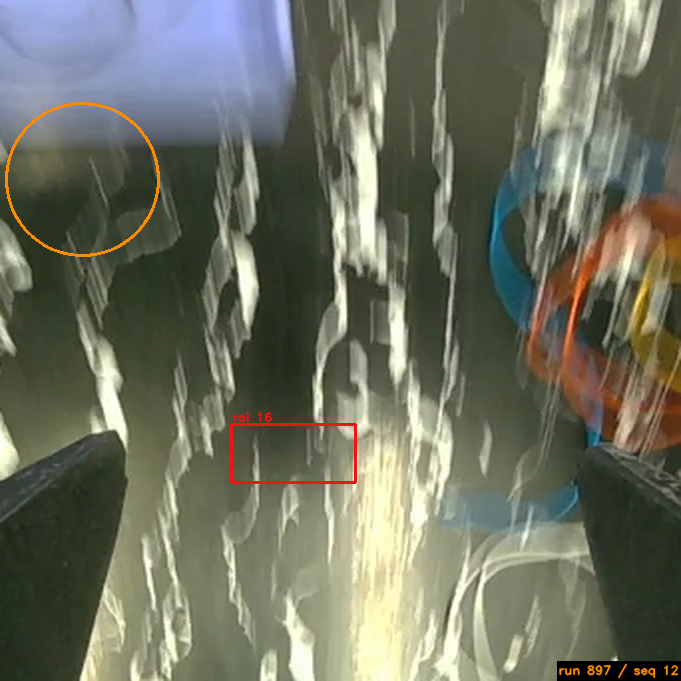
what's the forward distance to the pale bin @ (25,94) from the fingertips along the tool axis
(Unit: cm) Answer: 17.3 cm.
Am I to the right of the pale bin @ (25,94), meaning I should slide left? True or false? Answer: True.
